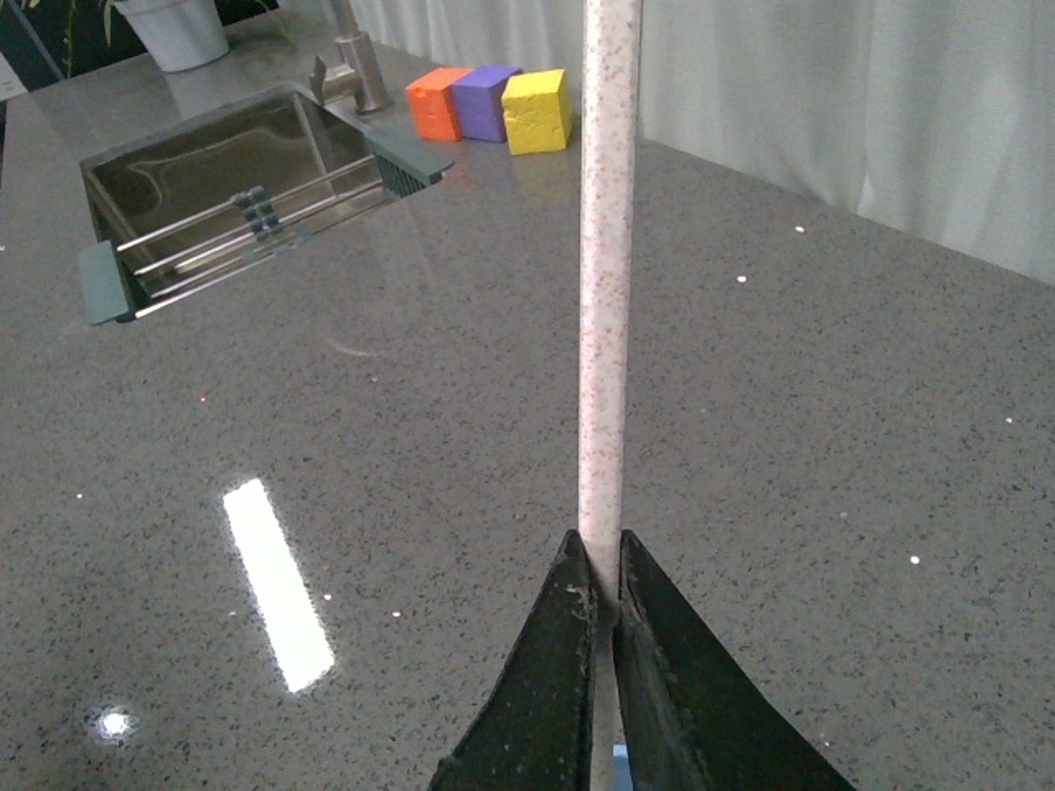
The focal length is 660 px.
Input: Camera-to-yellow cube near (536, 106) range? Reply in plain English.
Output: The z-distance from the camera to the yellow cube near (536, 106) is 0.669 m.
Input: Would a ruler show the yellow cube near (536, 106) as wider than 0.1 m? Write 1 for yes and 0 for no.
Output: 0
Input: Distance between the yellow cube near (536, 106) and the purple cube near (478, 91) please
Reply in plain English.
Output: The distance from the yellow cube near (536, 106) to the purple cube near (478, 91) is 0.085 m.
